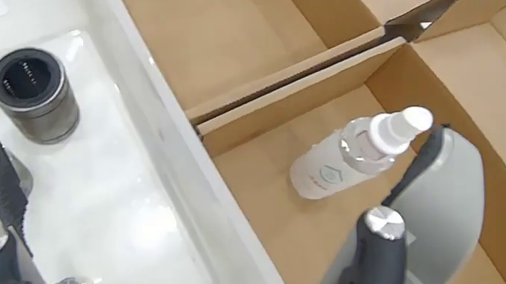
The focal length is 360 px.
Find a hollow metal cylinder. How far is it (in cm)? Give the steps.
Pixel: (33, 75)
Endpoints: (5, 56), (71, 131)
Apparent span = √((71 − 5)² + (131 − 56)²) = 100 px
Real span ≈ 7.5 cm
Distance = focal length × real span / apparent span = 360 × 7.5 / 100 = 27.0 cm
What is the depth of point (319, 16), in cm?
37.0
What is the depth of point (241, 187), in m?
0.301
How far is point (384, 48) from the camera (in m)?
0.299
